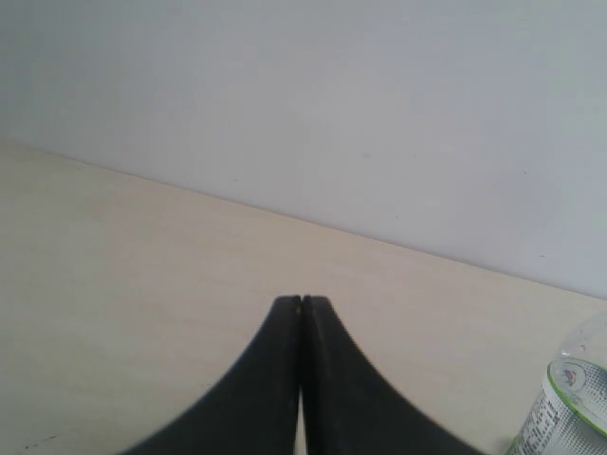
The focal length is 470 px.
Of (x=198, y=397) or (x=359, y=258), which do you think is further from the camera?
(x=359, y=258)

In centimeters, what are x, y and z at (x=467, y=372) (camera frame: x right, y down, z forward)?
(17.3, 17.3, 49.3)

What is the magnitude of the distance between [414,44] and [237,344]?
1.388 ft

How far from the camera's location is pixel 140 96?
2.078ft

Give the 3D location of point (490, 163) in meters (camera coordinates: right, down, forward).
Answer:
(0.271, -0.062, 0.673)

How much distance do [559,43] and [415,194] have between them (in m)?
0.26

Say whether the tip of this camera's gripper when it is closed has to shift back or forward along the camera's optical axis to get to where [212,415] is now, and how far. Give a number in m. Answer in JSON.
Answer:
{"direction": "back", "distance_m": 0.053}

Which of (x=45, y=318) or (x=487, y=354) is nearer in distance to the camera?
(x=45, y=318)

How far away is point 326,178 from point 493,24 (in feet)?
0.96

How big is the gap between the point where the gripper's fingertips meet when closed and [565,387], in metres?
0.21

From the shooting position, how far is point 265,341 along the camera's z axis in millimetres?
91

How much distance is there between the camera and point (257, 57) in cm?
60.5

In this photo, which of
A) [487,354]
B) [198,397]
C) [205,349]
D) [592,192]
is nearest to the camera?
[198,397]

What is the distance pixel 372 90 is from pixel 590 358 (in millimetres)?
443

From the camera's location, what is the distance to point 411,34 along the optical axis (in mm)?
589

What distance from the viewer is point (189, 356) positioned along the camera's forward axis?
39.9cm

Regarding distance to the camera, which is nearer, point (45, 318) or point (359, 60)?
point (45, 318)

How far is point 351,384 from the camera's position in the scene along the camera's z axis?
3.04 inches

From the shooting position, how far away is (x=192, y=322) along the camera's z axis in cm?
43.8

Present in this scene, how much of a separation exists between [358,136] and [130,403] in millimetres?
446

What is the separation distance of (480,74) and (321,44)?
8.27 inches

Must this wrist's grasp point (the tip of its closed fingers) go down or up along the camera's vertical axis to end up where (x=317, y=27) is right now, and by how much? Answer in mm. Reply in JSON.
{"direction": "up", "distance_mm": 255}

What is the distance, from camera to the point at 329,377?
0.08 meters

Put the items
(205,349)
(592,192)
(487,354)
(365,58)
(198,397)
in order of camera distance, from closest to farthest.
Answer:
(198,397) → (205,349) → (487,354) → (365,58) → (592,192)

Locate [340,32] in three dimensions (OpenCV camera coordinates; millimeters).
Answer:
(48, -218, 589)

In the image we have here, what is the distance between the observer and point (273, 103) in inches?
25.00

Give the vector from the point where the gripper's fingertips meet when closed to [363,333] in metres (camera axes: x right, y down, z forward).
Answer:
(0.065, 0.104, 0.381)
